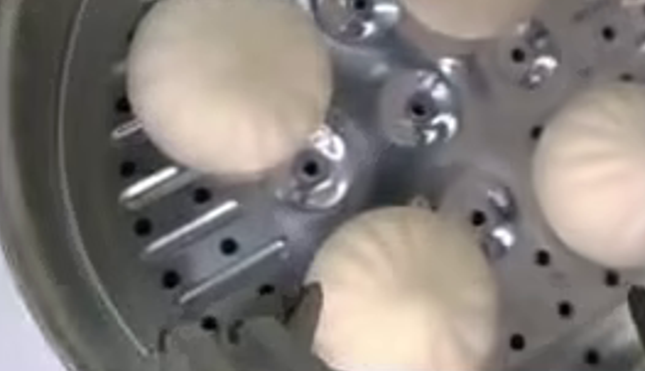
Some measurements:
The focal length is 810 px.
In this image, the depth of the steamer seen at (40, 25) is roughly 28.7 centimeters.
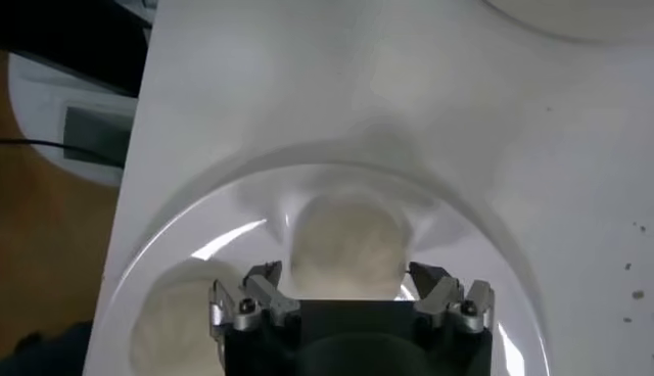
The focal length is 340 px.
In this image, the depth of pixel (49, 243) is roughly 103.5 centimeters.
